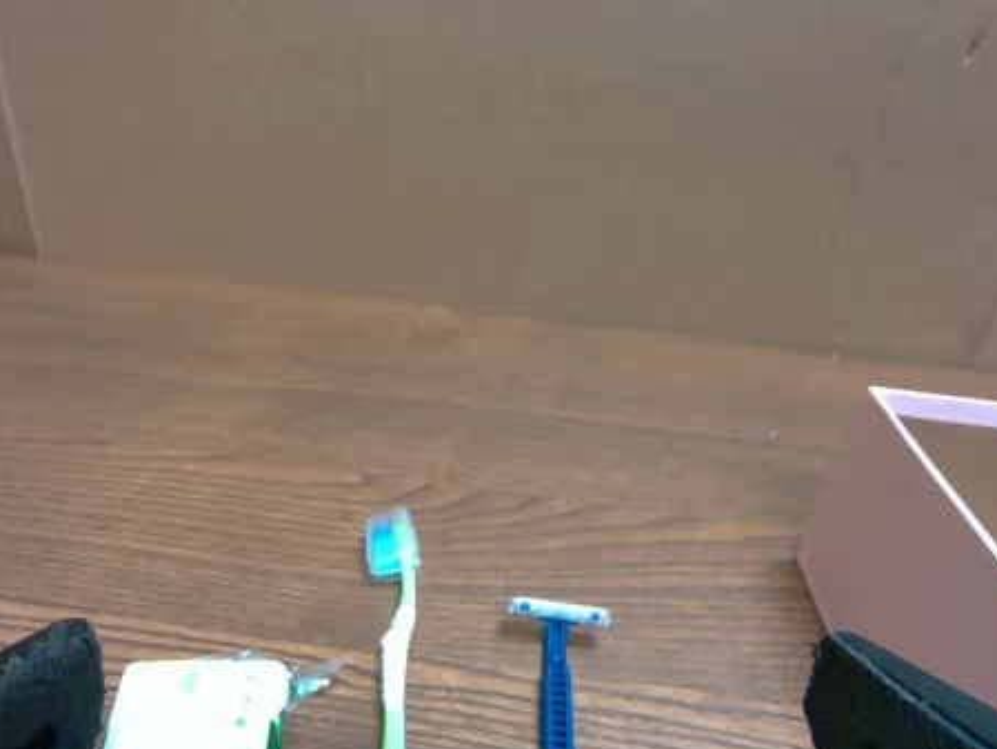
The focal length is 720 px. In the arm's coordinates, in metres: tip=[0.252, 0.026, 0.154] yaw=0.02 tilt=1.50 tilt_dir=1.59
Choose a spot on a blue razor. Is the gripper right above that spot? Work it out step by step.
Blue razor: pixel (556, 690)
Spot straight below the gripper: below the picture
Offset right in the picture ~ 0.053 m
Offset up in the picture ~ 0.124 m
Picture right, in the arm's axes = (cos(yaw), sin(yaw)) = (cos(0.02), sin(0.02)) = (1.000, 0.020)
Picture up, in the arm's axes = (-sin(yaw), cos(yaw)) = (-0.020, 1.000)
Move = offset right * picture right + offset up * picture up = 0.053 * (1.000, 0.020) + 0.124 * (-0.020, 1.000) = (0.051, 0.125) m
Goal = tip + move = (0.252, 0.026) + (0.051, 0.125) = (0.303, 0.151) m
Distance to move = sqrt(0.051**2 + 0.125**2) = 0.135 m
Lined up (within 0.02 m)? 0.135 >= 0.02, so no
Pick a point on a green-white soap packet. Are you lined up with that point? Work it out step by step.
Green-white soap packet: pixel (194, 721)
Spot straight below the gripper: below the picture
Offset right in the picture ~ -0.073 m
Offset up in the picture ~ 0.085 m
Picture right, in the arm's axes = (cos(yaw), sin(yaw)) = (cos(0.02), sin(0.02)) = (1.000, 0.020)
Picture up, in the arm's axes = (-sin(yaw), cos(yaw)) = (-0.020, 1.000)
Move = offset right * picture right + offset up * picture up = -0.073 * (1.000, 0.020) + 0.085 * (-0.020, 1.000) = (-0.075, 0.084) m
Goal = tip + move = (0.252, 0.026) + (-0.075, 0.084) = (0.177, 0.110) m
Distance to move = sqrt((-0.075)**2 + 0.084**2) = 0.113 m
Lined up (within 0.02 m)? 0.113 >= 0.02, so no
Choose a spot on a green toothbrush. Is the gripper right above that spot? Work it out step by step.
Green toothbrush: pixel (396, 645)
Spot straight below the gripper: below the picture
Offset right in the picture ~ -0.011 m
Offset up in the picture ~ 0.144 m
Picture right, in the arm's axes = (cos(yaw), sin(yaw)) = (cos(0.02), sin(0.02)) = (1.000, 0.020)
Picture up, in the arm's axes = (-sin(yaw), cos(yaw)) = (-0.020, 1.000)
Move = offset right * picture right + offset up * picture up = -0.011 * (1.000, 0.020) + 0.144 * (-0.020, 1.000) = (-0.014, 0.144) m
Goal = tip + move = (0.252, 0.026) + (-0.014, 0.144) = (0.238, 0.170) m
Distance to move = sqrt((-0.014)**2 + 0.144**2) = 0.145 m
Lined up (within 0.02 m)? 0.145 >= 0.02, so no
